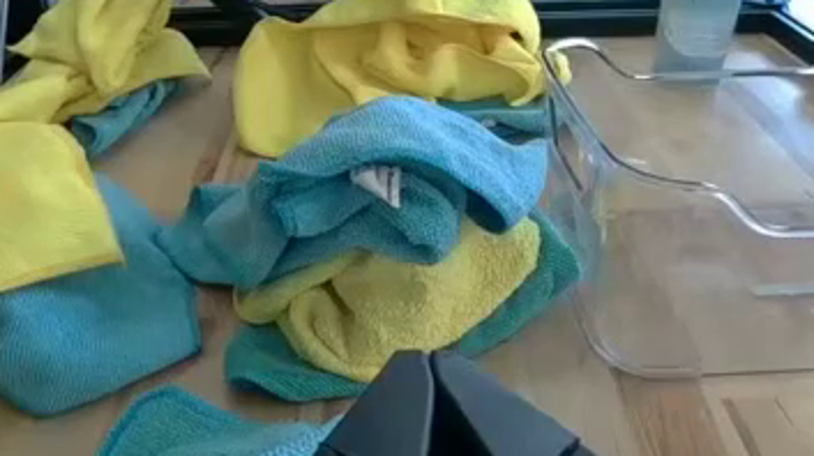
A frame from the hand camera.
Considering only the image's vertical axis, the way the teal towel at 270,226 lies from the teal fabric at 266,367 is up.
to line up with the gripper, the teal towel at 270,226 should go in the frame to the right.
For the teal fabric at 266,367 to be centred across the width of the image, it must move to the right.
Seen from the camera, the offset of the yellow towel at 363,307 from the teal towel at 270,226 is 3.9 cm to the right, 3.5 cm down and 2.2 cm forward.
